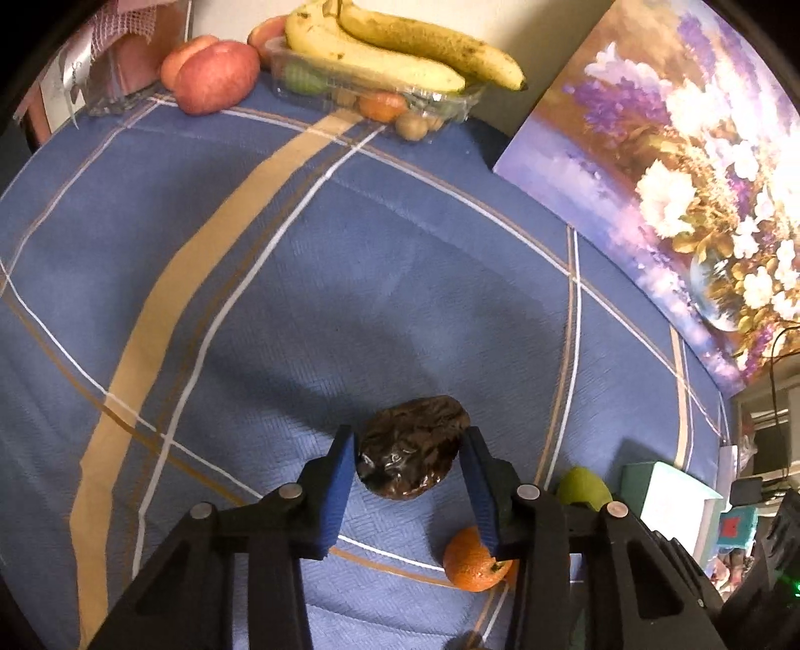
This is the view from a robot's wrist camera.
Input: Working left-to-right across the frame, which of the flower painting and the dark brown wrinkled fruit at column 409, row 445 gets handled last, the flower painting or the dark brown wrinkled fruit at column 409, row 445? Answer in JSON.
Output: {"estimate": "the flower painting"}
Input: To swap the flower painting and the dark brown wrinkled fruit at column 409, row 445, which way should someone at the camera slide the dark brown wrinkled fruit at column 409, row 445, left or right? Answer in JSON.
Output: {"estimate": "right"}
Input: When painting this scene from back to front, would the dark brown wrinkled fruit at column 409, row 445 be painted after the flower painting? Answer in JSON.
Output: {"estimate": "yes"}
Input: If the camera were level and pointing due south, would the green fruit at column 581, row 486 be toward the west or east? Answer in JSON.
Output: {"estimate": "west"}
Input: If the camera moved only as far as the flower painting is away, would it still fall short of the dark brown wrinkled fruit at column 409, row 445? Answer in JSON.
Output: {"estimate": "no"}
